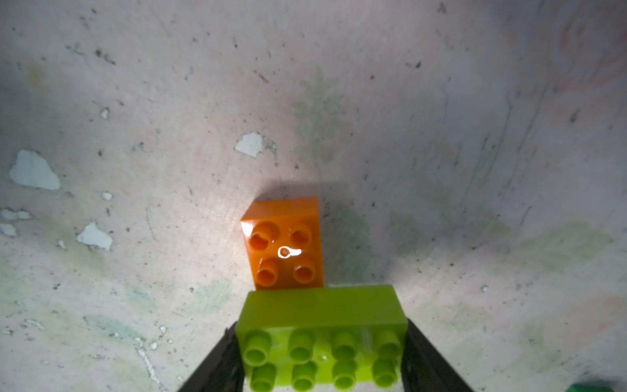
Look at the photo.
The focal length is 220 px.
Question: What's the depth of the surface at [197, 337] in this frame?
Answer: roughly 5.4 in

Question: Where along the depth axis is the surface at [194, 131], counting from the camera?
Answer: roughly 3.8 in

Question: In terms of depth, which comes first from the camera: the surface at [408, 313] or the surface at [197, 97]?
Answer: the surface at [197, 97]

